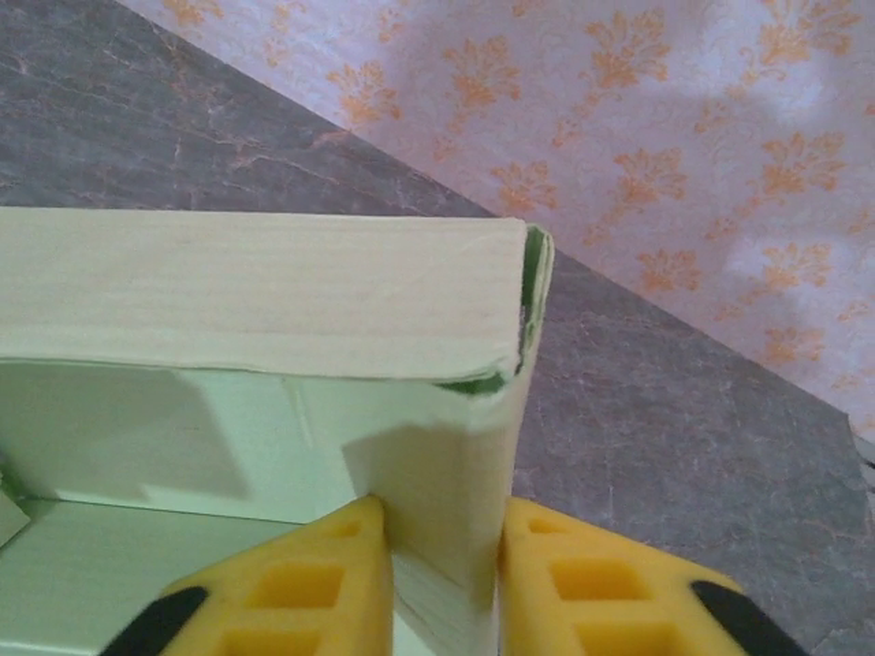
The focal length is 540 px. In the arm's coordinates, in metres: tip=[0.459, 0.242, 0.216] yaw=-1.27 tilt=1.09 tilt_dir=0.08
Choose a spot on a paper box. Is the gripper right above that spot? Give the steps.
Paper box: pixel (186, 335)
Where the gripper would land: (445, 524)
Gap right in the image: about -0.046 m
Gap up in the image: about 0.020 m
Image right, in the arm's axes = (cos(yaw), sin(yaw)) = (cos(-1.27), sin(-1.27)) = (0.296, -0.955)
Image up, in the arm's axes = (-sin(yaw), cos(yaw)) = (0.955, 0.296)
Move = gap right * image right + gap up * image up = -0.046 * (0.296, -0.955) + 0.020 * (0.955, 0.296) = (0.005, 0.050) m
New position = tip + move = (0.459, 0.242) + (0.005, 0.050) = (0.464, 0.292) m
Distance to move = sqrt(0.005^2 + 0.050^2) = 0.050 m
Lined up (within 0.02 m)? 0.050 >= 0.02, so no
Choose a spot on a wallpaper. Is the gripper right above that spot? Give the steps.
Wallpaper: pixel (688, 140)
Where the gripper would land: (445, 524)
Gap right in the image: about 0.208 m
Gap up in the image: about 0.286 m
Image right, in the arm's axes = (cos(yaw), sin(yaw)) = (cos(-1.27), sin(-1.27)) = (0.296, -0.955)
Image up, in the arm's axes = (-sin(yaw), cos(yaw)) = (0.955, 0.296)
Move = gap right * image right + gap up * image up = 0.208 * (0.296, -0.955) + 0.286 * (0.955, 0.296) = (0.335, -0.114) m
New position = tip + move = (0.459, 0.242) + (0.335, -0.114) = (0.794, 0.128) m
Distance to move = sqrt(0.335^2 + (-0.114)^2) = 0.354 m
Lined up (within 0.02 m)? 0.354 >= 0.02, so no
